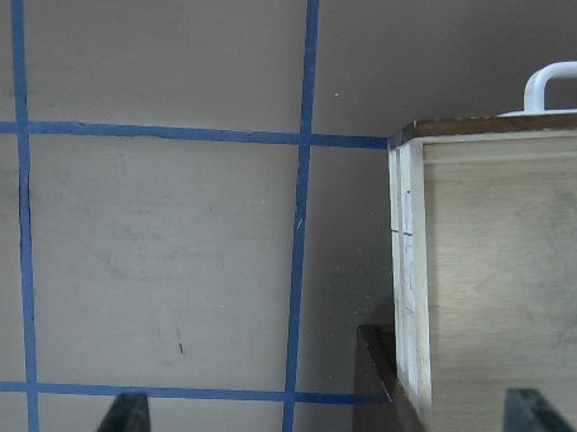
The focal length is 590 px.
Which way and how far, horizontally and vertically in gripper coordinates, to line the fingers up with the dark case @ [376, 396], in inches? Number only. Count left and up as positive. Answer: [-2.0, -4.9]
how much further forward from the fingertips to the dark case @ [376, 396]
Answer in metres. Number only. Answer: 0.263
